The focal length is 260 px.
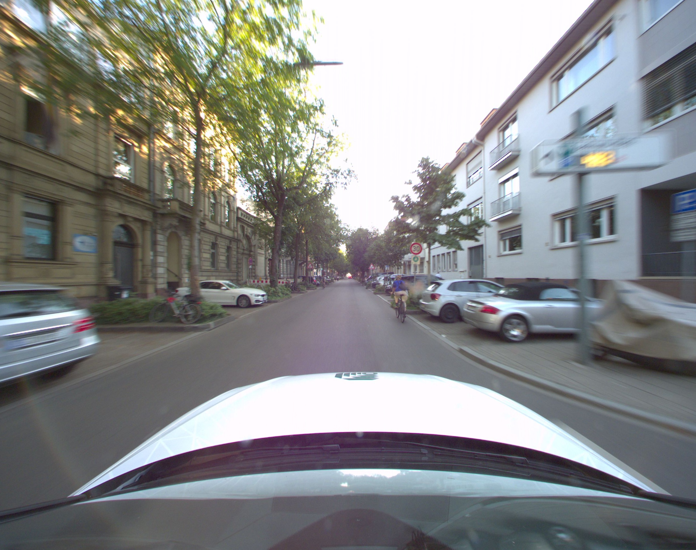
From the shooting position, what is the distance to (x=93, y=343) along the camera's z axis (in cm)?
408

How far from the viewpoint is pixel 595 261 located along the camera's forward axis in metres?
9.58

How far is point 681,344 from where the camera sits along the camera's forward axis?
357 cm

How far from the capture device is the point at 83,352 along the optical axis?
12.9ft

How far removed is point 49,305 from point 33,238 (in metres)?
9.55

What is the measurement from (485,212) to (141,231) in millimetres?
20204

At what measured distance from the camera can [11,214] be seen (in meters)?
8.39

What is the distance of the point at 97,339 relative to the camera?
4.20m

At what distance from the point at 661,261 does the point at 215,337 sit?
13.4 m

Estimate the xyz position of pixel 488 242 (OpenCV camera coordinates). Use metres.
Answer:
(8.79, -2.01, 16.87)

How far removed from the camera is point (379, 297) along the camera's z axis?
804 inches

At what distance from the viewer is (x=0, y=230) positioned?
8105 mm

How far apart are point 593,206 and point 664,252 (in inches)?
99.6

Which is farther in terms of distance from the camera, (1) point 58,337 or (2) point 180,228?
(2) point 180,228

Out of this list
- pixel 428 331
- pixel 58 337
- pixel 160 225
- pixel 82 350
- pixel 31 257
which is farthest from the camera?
pixel 160 225

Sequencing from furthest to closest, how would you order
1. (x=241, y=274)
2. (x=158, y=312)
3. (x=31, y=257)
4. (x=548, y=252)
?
(x=241, y=274) → (x=548, y=252) → (x=31, y=257) → (x=158, y=312)

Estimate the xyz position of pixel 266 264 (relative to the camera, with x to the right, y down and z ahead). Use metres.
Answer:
(-11.00, -1.10, 33.04)

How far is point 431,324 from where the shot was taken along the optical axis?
27.7ft

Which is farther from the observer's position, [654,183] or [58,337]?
[654,183]

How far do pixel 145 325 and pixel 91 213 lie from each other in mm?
7277

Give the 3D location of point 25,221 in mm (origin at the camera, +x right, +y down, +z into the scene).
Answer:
(-10988, -1706, 8750)

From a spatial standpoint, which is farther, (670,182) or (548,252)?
(548,252)

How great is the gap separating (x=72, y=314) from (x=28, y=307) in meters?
0.48
